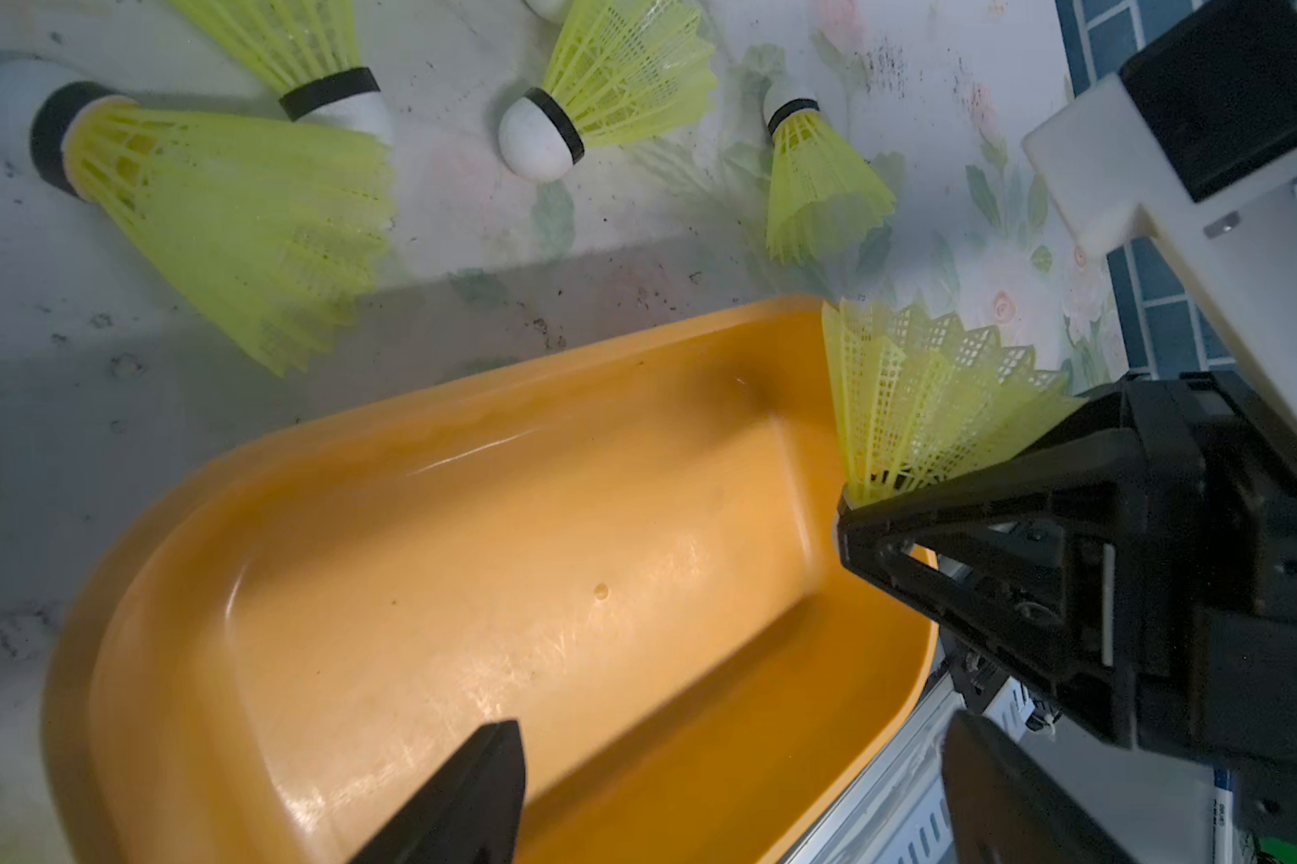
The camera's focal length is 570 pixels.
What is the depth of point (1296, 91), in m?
0.102
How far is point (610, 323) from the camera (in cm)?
23.4
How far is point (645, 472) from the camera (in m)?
0.236
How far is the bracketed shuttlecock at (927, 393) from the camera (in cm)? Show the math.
True size ≈ 6.5 cm
Opposite edges: (834, 406), (1063, 375)
Apparent size = √((1063 - 834)² + (406 - 375)²) = 231 px
Distance = focal length × true size / apparent size = 570 × 6.5 / 231 = 16.0 cm
